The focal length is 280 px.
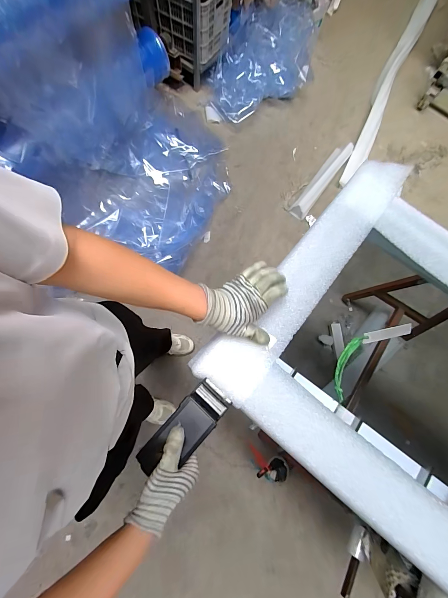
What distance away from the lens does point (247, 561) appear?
1.127 meters

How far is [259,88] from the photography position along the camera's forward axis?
168.8 centimetres

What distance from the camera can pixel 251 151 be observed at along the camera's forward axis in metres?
1.746

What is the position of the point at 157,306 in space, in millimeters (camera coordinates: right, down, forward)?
(-93, 10, 383)

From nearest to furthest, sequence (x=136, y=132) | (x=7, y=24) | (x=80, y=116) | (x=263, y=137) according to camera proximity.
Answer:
(x=7, y=24) < (x=80, y=116) < (x=136, y=132) < (x=263, y=137)

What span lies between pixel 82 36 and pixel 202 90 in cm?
94.5

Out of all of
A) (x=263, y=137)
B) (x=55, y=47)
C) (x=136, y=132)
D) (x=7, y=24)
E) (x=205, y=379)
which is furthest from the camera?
(x=263, y=137)

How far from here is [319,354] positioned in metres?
1.381

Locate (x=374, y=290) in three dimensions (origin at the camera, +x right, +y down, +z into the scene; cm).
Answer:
(68.5, -3.9, 125.4)

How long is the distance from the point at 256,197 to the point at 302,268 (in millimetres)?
1278

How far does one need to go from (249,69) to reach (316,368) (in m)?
1.754

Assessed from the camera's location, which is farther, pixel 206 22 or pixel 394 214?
pixel 206 22

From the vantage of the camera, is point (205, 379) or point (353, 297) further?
point (353, 297)

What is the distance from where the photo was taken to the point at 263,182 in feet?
5.590

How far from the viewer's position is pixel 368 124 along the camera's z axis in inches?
70.25

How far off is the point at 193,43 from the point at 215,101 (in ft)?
1.088

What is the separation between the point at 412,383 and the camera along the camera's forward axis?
4.753 feet

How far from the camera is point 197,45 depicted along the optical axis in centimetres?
163.1

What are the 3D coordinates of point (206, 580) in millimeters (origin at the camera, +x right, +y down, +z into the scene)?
(-69, 1128, 1110)

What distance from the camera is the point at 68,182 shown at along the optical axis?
142.5cm

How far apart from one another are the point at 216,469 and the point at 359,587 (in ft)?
2.411

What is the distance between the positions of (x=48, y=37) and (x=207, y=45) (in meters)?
1.025
